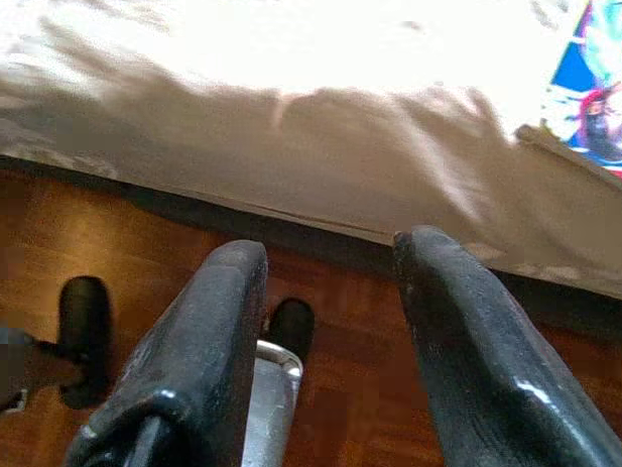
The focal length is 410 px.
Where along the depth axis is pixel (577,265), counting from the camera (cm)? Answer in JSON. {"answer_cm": 37.0}
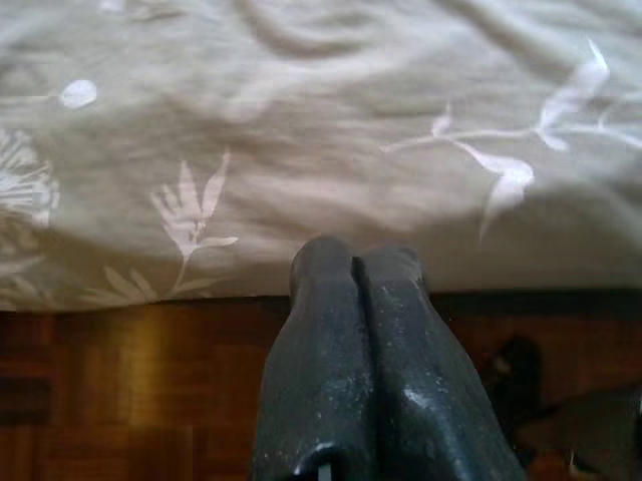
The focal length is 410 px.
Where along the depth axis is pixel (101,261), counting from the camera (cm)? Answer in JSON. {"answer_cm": 26.1}
